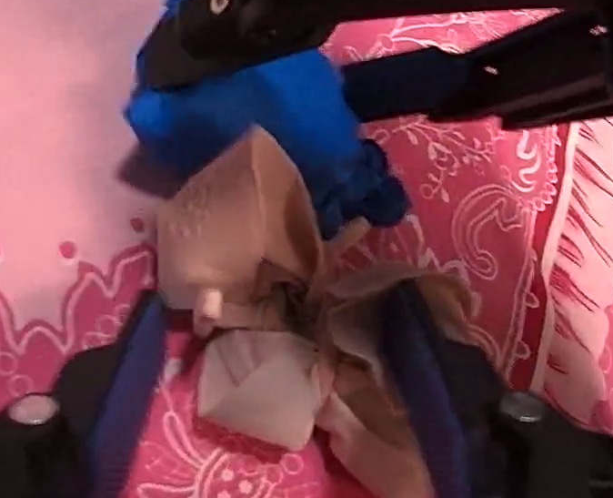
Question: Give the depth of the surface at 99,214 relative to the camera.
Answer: About 0.132 m.

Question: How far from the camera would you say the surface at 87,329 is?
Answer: About 0.121 m.

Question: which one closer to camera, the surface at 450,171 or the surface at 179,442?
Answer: The surface at 179,442.

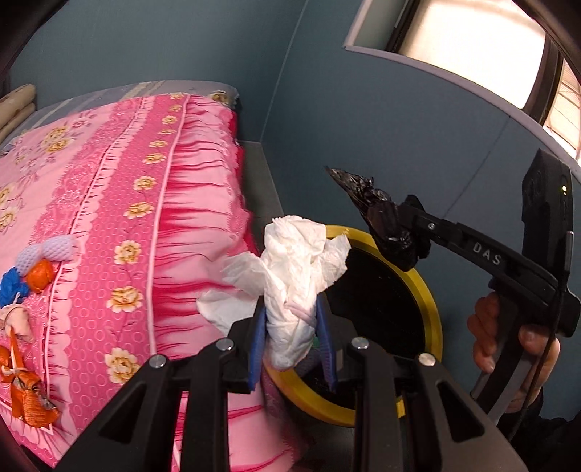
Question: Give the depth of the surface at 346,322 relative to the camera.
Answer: About 0.094 m.

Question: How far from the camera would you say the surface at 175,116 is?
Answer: About 0.574 m.

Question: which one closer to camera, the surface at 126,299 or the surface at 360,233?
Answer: The surface at 126,299.

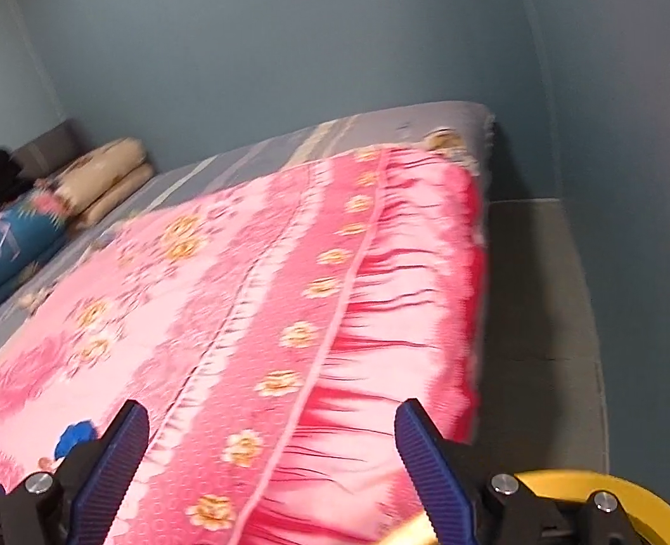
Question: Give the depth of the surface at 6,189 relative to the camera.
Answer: About 1.294 m.

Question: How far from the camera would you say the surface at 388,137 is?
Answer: About 1.175 m.

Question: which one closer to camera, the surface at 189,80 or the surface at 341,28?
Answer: The surface at 341,28.

